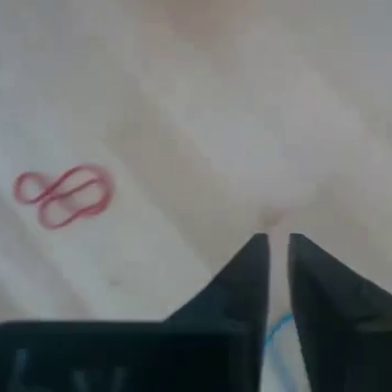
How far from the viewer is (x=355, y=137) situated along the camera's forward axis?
20.9cm

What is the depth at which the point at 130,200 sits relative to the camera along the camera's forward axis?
0.261 m

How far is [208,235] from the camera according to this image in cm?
24.2

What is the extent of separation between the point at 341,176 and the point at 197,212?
0.321 ft

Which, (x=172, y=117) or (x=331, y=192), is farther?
(x=172, y=117)

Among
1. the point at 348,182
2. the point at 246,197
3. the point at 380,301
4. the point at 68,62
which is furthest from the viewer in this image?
the point at 68,62

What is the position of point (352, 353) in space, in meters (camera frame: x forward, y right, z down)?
(0.059, 0.027, 0.028)

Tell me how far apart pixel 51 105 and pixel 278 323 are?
0.228m

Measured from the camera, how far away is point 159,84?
0.252m

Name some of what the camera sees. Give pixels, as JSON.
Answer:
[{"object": "red band", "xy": [63, 196]}]

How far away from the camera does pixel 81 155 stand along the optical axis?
0.274 meters

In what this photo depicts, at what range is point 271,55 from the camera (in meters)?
0.226

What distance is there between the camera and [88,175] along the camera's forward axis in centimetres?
27.2

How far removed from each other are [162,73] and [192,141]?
52 millimetres

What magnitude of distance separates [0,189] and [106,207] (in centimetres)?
9.3

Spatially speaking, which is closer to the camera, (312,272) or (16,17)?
(312,272)

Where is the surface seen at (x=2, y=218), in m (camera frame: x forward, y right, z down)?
(0.298, -0.149, 0.017)

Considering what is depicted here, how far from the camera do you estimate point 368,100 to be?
0.676ft
